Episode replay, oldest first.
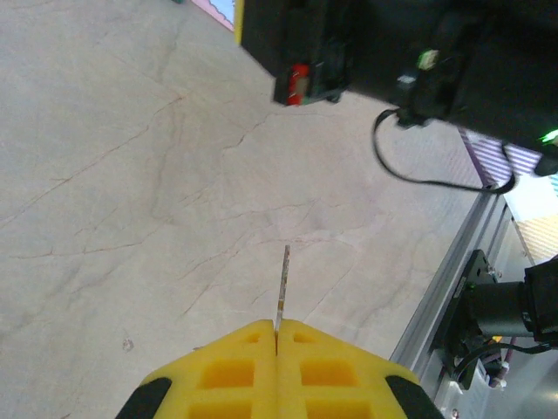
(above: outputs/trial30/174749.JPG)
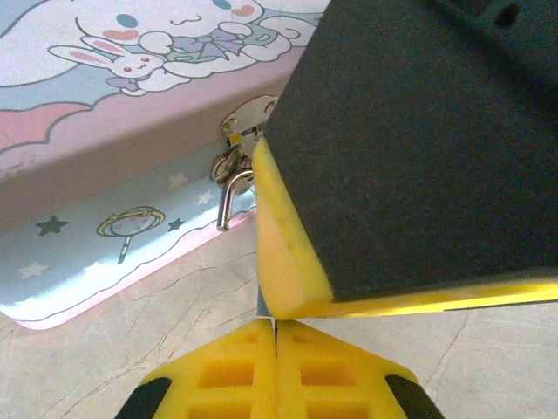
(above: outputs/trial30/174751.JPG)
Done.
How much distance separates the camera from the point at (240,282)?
14.0 cm

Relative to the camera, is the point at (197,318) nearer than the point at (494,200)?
no

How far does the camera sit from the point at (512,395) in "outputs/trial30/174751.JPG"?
13.1 cm

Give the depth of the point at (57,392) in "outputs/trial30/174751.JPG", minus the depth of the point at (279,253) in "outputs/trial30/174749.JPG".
-15.6 cm

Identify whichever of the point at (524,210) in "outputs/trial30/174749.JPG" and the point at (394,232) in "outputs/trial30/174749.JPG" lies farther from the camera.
the point at (524,210) in "outputs/trial30/174749.JPG"

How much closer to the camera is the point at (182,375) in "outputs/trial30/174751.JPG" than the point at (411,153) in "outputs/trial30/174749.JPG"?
38.3 cm

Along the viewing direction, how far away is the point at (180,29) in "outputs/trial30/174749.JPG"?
25.4 cm

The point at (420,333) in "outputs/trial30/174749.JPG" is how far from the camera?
36.0 cm

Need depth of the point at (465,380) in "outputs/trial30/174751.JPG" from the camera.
13.1 cm

